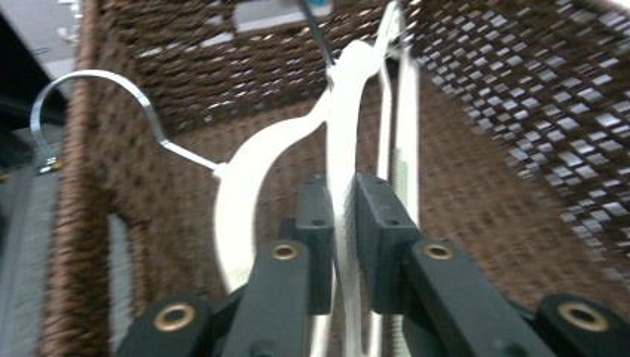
From where the picture was taken, the point at <222, 159> is about two hundred fifty-two millimetres away.
In this image, the depth of the point at <85, 137> is roughly one hundred twenty-one millimetres.
From the lens, the point at <153, 106> is about two hundred forty-eight millimetres away.
From where the picture was taken, the point at <51, 290> is about eighty-eight millimetres away.
